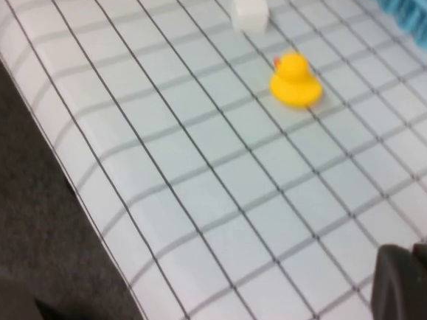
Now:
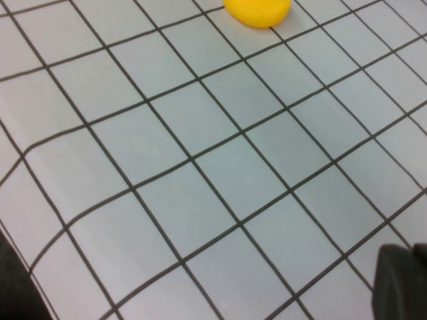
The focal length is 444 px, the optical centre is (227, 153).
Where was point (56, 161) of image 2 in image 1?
[149, 212]
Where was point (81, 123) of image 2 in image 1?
[164, 183]
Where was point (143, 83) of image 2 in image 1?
[208, 155]
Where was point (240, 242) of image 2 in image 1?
[277, 276]
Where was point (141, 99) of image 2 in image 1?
[207, 167]
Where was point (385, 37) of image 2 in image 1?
[402, 114]
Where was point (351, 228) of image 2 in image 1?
[363, 271]
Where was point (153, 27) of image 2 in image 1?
[215, 108]
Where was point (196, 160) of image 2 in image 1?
[246, 213]
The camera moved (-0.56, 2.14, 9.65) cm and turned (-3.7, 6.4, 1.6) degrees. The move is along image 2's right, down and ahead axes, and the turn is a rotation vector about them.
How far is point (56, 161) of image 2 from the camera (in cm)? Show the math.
Same point in image 1: (149, 212)
Lens distortion: small
Corrected for the turn = (149, 212) rotated by (3.7, -6.4, -1.6) degrees = (99, 187)
Disparity in x = 99 - 56 = 43 px
Pixels from centre = 99 - 227 = -128 px
Depth = (focal length * move right - pixels from centre * move ahead) / disparity = (444 * (-0.56) - (-128) * 9.65) / 43 = (-248.64 - (-1235.2)) / 43 = 986.56 / 43 = 22.9 cm
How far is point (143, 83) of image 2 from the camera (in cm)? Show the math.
Same point in image 1: (208, 155)
Lens distortion: small
Corrected for the turn = (208, 155) rotated by (3.7, -6.4, -1.6) degrees = (157, 127)
Disparity in y = 127 - 83 = 44 px
Pixels from centre = 127 - 153 = -26 px
Depth = (focal length * move down - pixels from centre * move ahead) / disparity = (444 * 2.14 - (-26) * 9.65) / 44 = (950.16 - (-250.9)) / 44 = 1201.06 / 44 = 27.3 cm
